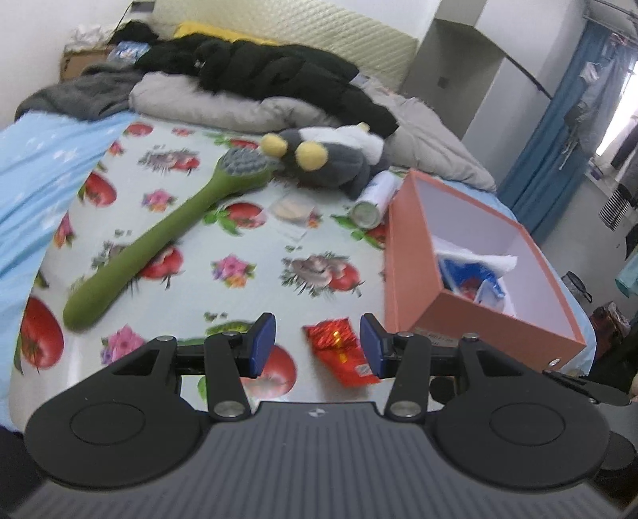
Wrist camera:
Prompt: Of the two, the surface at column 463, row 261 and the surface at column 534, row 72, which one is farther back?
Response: the surface at column 534, row 72

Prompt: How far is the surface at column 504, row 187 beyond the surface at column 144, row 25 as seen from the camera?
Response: 108 cm

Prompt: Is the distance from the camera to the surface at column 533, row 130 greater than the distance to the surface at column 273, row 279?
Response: yes

